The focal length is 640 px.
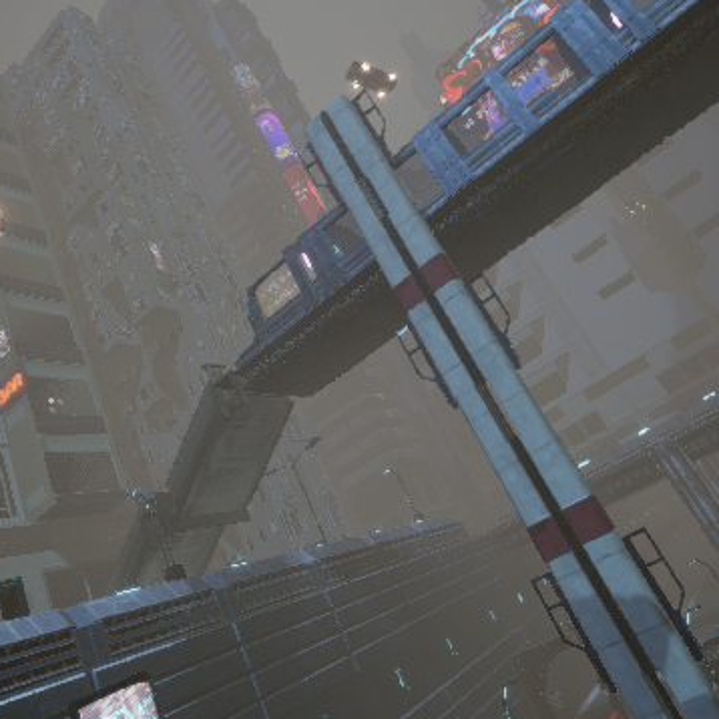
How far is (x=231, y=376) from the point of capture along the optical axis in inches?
1067

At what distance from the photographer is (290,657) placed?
2480 centimetres

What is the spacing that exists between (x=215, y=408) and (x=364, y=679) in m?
13.3

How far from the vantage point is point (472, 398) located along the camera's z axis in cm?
2074

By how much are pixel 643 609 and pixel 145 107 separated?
250ft

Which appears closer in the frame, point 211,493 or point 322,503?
point 211,493

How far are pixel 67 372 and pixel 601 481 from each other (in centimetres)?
3854

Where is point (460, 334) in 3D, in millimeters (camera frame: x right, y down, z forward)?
(3243, -836, 21119)

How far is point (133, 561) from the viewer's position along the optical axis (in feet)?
99.4

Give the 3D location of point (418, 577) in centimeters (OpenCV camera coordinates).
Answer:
(313, 1191, 3559)

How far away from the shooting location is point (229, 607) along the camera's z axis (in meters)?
24.4

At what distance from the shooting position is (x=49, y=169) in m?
74.5

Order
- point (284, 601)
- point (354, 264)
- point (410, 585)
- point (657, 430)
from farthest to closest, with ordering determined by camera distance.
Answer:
1. point (657, 430)
2. point (410, 585)
3. point (284, 601)
4. point (354, 264)

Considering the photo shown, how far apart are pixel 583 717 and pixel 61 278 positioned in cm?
4870

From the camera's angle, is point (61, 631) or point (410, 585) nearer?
point (61, 631)

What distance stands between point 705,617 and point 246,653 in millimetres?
41908

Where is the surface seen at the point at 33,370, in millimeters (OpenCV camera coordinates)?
(-23190, 755, 44487)

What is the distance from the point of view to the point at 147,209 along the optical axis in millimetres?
64248

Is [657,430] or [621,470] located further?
[657,430]

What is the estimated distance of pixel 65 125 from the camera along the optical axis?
7093cm

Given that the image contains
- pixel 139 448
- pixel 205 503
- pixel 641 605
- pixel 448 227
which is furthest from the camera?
pixel 139 448

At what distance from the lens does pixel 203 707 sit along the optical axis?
20.6 meters

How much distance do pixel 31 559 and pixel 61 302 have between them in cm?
2049
